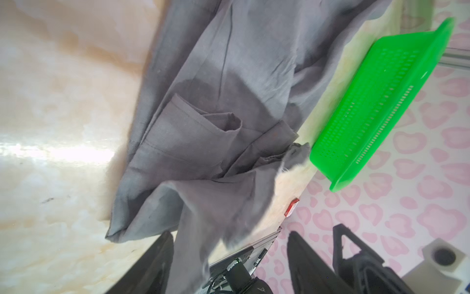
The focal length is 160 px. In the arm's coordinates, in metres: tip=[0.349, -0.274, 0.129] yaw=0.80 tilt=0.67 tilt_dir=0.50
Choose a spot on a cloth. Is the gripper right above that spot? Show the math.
Cloth: pixel (243, 58)
Where the gripper would land: (164, 151)
Gap right in the image ~ 0.087 m
Gap up in the image ~ 0.067 m
Image right, in the arm's axes = (cos(yaw), sin(yaw)) = (cos(0.80), sin(0.80)) = (0.697, 0.717)
Image up, in the arm's axes = (-sin(yaw), cos(yaw)) = (-0.717, 0.697)
Move = gap right * image right + gap up * image up = 0.087 * (0.697, 0.717) + 0.067 * (-0.717, 0.697) = (0.013, 0.109) m
Target = tip + move = (0.349, -0.274) + (0.013, 0.109) = (0.362, -0.165) m
Length of the move = sqrt(0.013**2 + 0.109**2) = 0.110 m
Lined up (within 0.02 m)? 0.110 >= 0.02, so no
